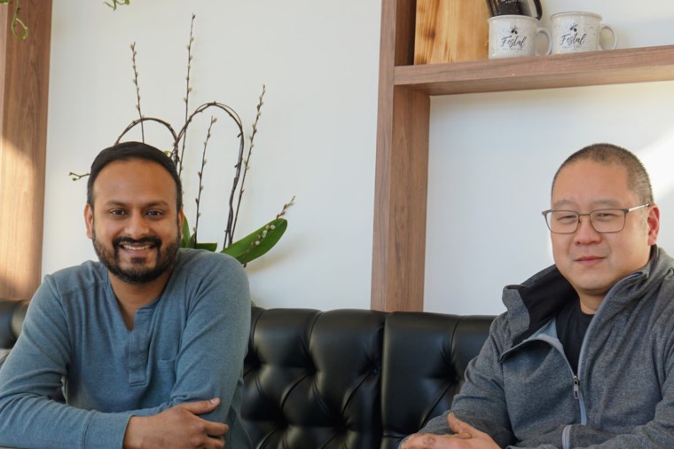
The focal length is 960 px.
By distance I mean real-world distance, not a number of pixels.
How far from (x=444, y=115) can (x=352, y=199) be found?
14.8 inches

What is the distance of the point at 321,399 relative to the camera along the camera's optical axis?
92.3 inches

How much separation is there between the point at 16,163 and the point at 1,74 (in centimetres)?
32

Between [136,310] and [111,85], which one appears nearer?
[136,310]

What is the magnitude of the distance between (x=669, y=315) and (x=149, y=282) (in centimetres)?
110

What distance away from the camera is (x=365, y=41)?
9.36ft

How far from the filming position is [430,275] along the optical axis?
8.75 feet

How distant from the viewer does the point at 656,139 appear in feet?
7.63

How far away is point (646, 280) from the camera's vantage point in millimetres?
1690

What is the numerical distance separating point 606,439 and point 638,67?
94 centimetres

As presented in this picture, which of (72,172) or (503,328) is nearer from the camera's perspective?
(503,328)

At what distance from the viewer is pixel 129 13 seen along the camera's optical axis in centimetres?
340

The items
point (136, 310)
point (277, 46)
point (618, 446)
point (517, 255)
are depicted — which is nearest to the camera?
point (618, 446)

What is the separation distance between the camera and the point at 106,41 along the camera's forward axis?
344 centimetres

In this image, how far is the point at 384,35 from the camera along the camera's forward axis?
2.57 metres

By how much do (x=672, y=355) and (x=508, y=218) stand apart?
99cm

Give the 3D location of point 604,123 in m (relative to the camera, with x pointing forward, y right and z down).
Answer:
(2.40, 0.68, -0.25)

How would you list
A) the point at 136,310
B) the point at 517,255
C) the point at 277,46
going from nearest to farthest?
the point at 136,310 → the point at 517,255 → the point at 277,46

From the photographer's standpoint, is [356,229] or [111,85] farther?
[111,85]

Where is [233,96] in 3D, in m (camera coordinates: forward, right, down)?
(3.12, -0.34, -0.42)

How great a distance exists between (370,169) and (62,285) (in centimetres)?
102

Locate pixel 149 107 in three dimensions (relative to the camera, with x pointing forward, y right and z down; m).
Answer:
(3.32, -0.65, -0.40)

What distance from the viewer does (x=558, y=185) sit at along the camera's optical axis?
1819mm
